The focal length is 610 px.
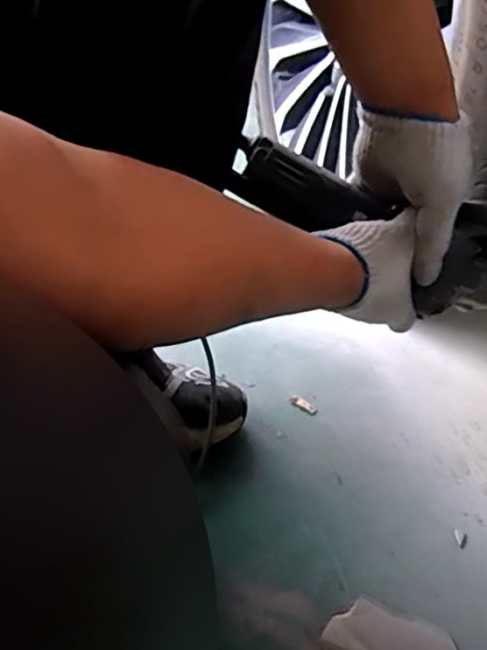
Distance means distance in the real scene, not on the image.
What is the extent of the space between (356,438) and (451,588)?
18.7 centimetres

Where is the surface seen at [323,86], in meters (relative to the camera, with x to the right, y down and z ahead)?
(0.112, -0.331, 0.864)

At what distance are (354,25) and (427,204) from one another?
5.57 inches

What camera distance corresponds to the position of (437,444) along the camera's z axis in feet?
2.13

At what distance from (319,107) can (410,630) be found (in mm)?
688

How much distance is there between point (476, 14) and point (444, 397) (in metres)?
0.40

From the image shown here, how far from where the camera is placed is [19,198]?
8.53 inches

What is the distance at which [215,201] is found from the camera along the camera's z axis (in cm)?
34.0

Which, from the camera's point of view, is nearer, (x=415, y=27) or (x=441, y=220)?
(x=415, y=27)

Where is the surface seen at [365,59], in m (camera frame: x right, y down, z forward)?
(0.085, -0.184, 0.432)

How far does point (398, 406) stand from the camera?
703mm

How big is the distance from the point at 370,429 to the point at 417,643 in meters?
0.25

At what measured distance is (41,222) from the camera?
0.735 ft

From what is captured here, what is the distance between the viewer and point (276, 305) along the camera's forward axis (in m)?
0.38

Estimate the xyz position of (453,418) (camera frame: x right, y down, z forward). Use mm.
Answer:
(238, 106, 683)

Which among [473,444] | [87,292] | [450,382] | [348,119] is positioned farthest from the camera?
[348,119]

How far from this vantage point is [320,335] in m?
0.81

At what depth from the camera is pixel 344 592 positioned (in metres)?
0.50

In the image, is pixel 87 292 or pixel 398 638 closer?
pixel 87 292

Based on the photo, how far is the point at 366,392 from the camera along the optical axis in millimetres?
720

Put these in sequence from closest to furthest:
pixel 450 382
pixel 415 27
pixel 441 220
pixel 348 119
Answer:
pixel 415 27
pixel 441 220
pixel 450 382
pixel 348 119

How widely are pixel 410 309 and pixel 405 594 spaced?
9.52 inches

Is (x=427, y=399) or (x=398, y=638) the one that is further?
(x=427, y=399)
